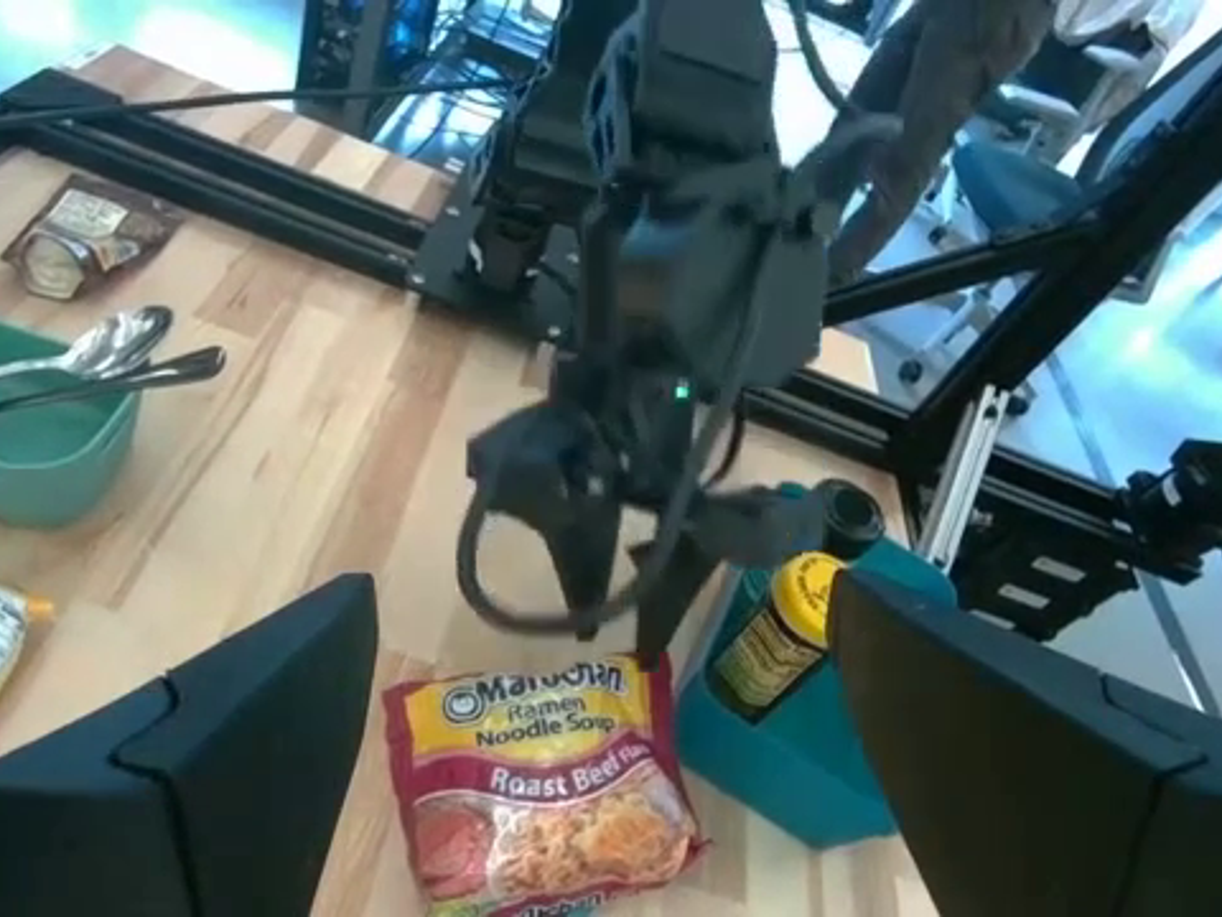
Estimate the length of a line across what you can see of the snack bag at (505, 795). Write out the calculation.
Actual size ≈ 12.9 cm
Opposite edges: (401, 809), (679, 772)
Apparent size = √((679 - 401)² + (809 - 772)²) = 280 px
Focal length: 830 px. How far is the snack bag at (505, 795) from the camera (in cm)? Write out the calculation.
Depth = focal length × actual size / apparent size = 830 × 12.9 / 280 = 38.2 cm
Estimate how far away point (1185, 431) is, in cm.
274.6
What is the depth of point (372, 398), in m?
0.54
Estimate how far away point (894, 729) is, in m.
0.09
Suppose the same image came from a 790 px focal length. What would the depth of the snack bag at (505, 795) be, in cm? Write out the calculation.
Depth = focal length × actual size / apparent size = 790 × 12.9 / 280 = 36.4 cm
